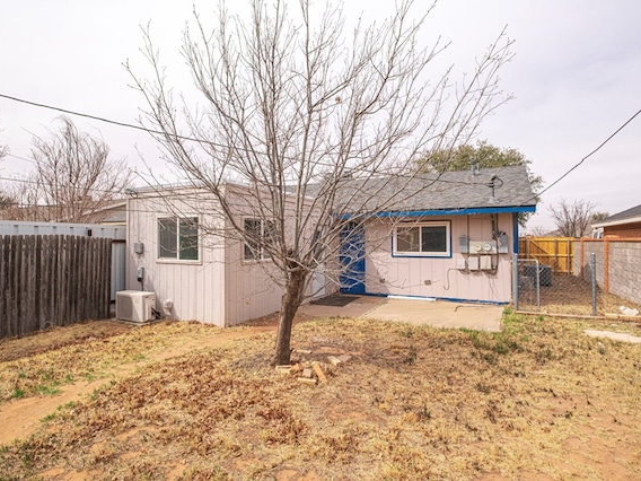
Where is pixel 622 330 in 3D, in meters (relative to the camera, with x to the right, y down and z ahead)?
(5.51, 1.64, 6.78)

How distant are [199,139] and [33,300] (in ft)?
16.6

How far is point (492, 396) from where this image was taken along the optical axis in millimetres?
3884

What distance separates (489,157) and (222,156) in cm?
2410

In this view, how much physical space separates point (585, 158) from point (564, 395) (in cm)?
830

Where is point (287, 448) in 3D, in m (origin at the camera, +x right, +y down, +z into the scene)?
(-0.26, 1.62, 2.87)

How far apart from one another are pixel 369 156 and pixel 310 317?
4.93 meters

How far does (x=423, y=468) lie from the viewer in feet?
8.51

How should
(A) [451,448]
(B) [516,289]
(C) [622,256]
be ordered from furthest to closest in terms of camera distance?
(C) [622,256] > (B) [516,289] > (A) [451,448]

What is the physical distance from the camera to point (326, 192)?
4212 millimetres

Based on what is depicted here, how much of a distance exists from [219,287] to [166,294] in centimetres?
150

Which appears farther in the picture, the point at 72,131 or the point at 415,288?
the point at 72,131

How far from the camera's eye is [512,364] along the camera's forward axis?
4.95 meters

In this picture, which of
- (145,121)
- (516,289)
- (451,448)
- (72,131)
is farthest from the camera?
(72,131)

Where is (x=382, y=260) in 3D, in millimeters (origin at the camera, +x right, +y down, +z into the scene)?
(1787, 576, 10754)

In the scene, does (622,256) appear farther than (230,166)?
Yes

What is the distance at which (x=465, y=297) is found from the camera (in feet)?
32.1

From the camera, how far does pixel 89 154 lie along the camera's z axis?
52.5 feet

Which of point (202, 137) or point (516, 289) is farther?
point (516, 289)

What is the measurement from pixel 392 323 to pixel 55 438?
5735 mm

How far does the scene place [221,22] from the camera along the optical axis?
3806 millimetres

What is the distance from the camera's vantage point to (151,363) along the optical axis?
5063 mm

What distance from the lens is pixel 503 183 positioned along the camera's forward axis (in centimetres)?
1047
